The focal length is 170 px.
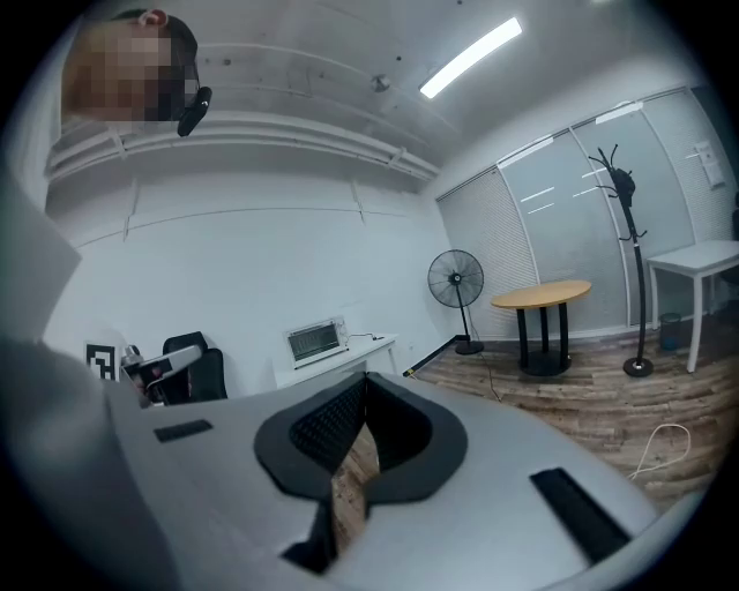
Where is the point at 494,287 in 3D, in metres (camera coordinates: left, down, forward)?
(-1.718, -0.035, 2.081)

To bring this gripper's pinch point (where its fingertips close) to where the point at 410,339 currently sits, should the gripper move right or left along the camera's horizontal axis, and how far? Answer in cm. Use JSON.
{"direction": "right", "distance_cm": 52.9}

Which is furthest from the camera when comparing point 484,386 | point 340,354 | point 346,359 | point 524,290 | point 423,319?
point 423,319

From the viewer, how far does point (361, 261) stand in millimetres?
1909

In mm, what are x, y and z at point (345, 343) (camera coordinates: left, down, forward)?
(160, 368, 1176)

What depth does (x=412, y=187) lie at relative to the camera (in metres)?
2.69

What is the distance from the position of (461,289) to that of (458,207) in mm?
1202

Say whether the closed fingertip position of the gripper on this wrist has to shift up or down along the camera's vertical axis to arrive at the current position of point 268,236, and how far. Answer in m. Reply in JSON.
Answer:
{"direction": "up", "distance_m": 0.547}

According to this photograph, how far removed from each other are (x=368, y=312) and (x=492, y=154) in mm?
2581

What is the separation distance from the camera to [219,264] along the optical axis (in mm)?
1167

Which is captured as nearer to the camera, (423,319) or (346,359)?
(346,359)

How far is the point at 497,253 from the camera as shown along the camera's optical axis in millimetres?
1968

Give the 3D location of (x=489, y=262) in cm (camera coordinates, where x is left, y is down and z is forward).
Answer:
(-163.3, -38.1, 208.5)

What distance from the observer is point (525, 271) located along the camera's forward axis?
5.618ft

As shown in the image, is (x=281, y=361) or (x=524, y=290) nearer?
(x=281, y=361)

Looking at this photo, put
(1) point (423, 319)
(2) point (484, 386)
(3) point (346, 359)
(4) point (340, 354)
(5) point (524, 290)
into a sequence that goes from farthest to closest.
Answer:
1. (1) point (423, 319)
2. (5) point (524, 290)
3. (2) point (484, 386)
4. (4) point (340, 354)
5. (3) point (346, 359)

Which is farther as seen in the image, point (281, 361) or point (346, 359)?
point (281, 361)

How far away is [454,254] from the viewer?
7.287 feet

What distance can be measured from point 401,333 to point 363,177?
6.977ft

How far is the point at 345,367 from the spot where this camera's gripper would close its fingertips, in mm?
1032

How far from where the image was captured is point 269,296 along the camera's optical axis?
135.9cm

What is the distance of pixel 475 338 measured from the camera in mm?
2397

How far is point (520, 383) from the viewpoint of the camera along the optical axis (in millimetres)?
1148

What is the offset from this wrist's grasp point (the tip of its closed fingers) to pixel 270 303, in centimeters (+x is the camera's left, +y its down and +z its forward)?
(81.8, 5.2, 124.8)

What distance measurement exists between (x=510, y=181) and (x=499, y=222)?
541mm

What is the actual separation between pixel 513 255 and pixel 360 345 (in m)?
2.13

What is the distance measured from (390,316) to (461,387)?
1.06 meters
